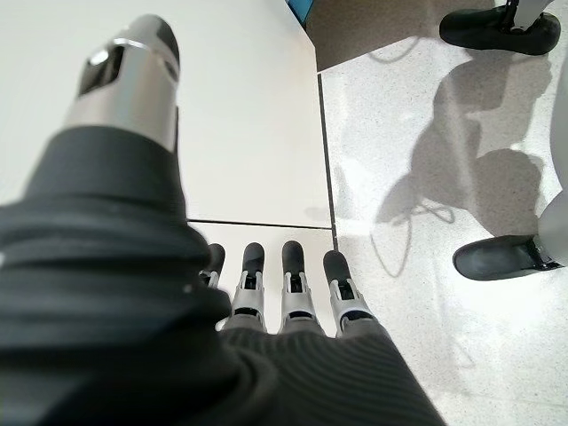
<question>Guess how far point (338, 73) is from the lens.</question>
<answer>Point (338, 73) appears at a camera distance of 26.2 inches.</answer>
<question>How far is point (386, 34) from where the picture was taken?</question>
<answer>The range from the camera to point (386, 34) is 24.8 inches.</answer>
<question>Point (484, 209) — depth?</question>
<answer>The camera's distance to point (484, 209) comes out to 19.6 inches.</answer>
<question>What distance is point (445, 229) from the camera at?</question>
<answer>In this image, the depth of point (445, 229) is roughly 20.4 inches.</answer>
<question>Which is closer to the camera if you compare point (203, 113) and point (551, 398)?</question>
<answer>Point (203, 113) and point (551, 398) differ in depth, and the closer of them is point (203, 113).</answer>
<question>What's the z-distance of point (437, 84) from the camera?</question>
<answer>Point (437, 84) lies at roughly 22.2 inches from the camera.</answer>
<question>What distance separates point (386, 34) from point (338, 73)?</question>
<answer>The segment joining point (386, 34) and point (338, 73) has a length of 4.8 inches.</answer>
